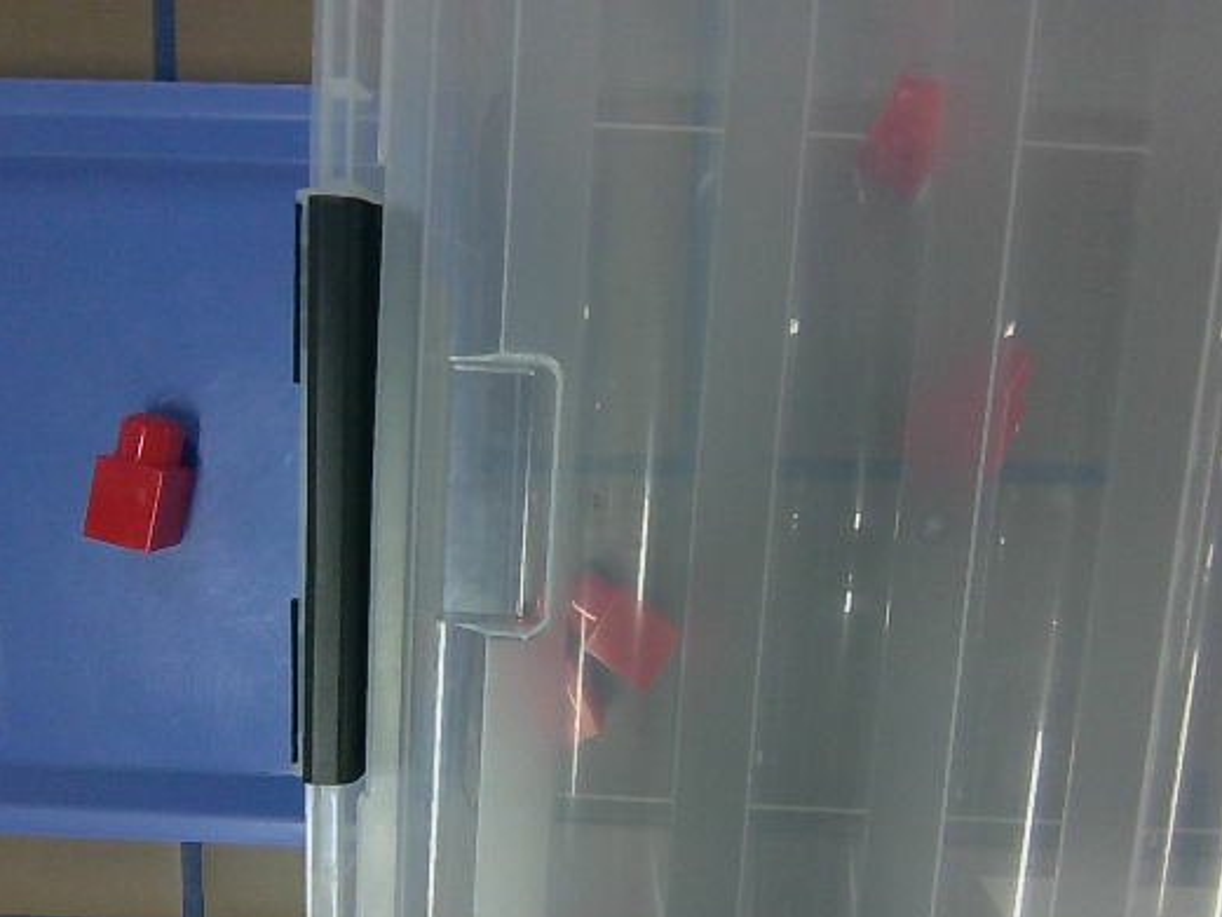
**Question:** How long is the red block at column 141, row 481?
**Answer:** About 2.4 inches

